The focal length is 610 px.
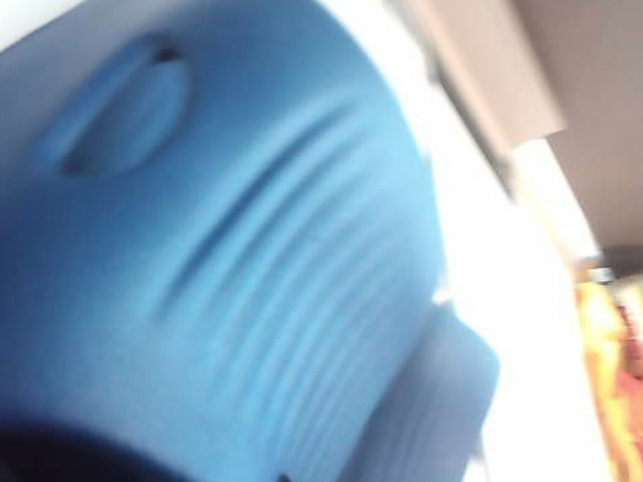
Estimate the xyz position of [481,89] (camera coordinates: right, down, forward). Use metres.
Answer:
(0.155, -0.147, 0.595)

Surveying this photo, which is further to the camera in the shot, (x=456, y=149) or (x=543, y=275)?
(x=543, y=275)

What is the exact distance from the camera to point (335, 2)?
380mm

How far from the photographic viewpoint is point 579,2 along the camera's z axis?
1.782ft

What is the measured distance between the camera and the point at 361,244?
0.392 feet

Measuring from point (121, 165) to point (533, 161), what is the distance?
2.225ft

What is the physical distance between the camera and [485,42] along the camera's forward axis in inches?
21.87

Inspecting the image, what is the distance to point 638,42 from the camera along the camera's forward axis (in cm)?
56.6

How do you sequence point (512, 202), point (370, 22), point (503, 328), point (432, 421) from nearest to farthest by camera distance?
1. point (432, 421)
2. point (370, 22)
3. point (503, 328)
4. point (512, 202)

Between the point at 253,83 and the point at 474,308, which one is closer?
the point at 253,83

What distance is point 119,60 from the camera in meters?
0.102

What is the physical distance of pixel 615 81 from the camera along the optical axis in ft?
1.978

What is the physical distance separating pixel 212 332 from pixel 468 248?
40.8 cm

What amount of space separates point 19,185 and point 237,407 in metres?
0.045

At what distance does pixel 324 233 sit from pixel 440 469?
0.132 meters

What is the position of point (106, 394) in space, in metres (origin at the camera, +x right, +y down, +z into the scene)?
(-0.027, 0.019, 0.076)

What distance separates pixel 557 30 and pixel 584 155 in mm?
172

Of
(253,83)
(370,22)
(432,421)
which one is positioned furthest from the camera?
(370,22)

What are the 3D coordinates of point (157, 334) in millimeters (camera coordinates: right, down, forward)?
(-23, 13, 84)

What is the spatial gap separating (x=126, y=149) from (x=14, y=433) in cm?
4.3

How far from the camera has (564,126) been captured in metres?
0.657

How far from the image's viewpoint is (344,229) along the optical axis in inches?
4.52

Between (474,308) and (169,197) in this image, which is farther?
(474,308)
